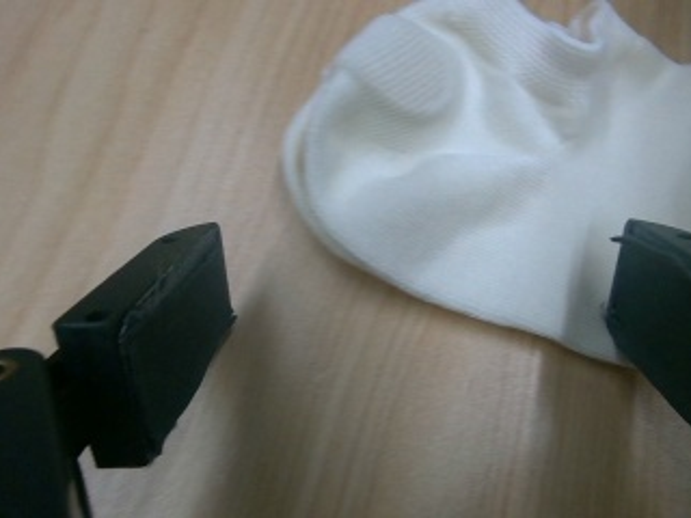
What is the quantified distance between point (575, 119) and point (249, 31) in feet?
0.313

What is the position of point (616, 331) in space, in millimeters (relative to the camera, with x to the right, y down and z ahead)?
(54, 15, 89)

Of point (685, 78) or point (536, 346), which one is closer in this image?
point (536, 346)

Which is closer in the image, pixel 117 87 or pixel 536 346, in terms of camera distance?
pixel 536 346

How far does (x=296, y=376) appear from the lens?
0.099 meters

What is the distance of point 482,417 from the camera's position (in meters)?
0.093

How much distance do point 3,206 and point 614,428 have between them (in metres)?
0.148

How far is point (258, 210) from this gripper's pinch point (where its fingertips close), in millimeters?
43

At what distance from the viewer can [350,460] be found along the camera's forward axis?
0.092 metres

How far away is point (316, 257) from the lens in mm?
109

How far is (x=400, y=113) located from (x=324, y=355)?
0.055 meters

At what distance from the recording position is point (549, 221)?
10.5 centimetres

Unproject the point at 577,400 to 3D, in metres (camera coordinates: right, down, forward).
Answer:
(0.048, 0.029, 0.093)

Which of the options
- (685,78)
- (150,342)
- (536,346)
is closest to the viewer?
(150,342)

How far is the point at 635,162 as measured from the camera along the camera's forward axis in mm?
111

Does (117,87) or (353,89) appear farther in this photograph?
(117,87)

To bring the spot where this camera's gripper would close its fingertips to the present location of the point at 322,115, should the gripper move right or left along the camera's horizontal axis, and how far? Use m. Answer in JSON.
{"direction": "left", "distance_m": 0.024}

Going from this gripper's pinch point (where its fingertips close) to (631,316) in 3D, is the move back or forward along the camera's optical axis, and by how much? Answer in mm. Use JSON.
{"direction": "back", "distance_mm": 29}

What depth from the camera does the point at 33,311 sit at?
10.9 centimetres

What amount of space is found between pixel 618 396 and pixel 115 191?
12.5 centimetres

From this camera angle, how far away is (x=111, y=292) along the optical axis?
70 millimetres

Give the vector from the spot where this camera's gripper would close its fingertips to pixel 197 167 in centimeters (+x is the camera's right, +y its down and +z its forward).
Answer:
(-5.7, -2.5, 1.1)

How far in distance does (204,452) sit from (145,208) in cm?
5.9

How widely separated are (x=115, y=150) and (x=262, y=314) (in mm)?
60

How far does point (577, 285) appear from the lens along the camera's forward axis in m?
0.100

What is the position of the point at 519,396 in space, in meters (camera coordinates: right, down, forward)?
(0.036, 0.028, 0.094)

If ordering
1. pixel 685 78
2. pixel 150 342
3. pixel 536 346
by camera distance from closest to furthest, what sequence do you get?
pixel 150 342 < pixel 536 346 < pixel 685 78
